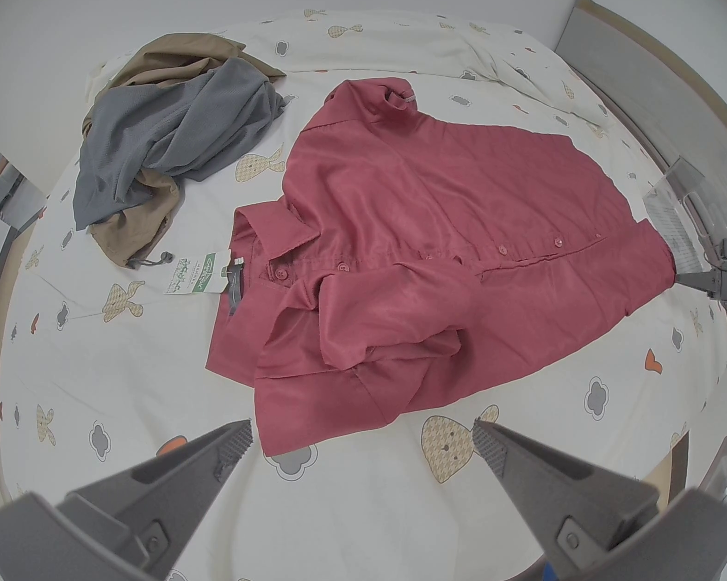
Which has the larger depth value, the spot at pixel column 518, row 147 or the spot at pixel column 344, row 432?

spot at pixel column 518, row 147

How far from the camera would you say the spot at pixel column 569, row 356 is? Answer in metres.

0.205

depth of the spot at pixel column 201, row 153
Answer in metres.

0.253

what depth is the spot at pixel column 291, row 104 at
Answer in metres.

0.353

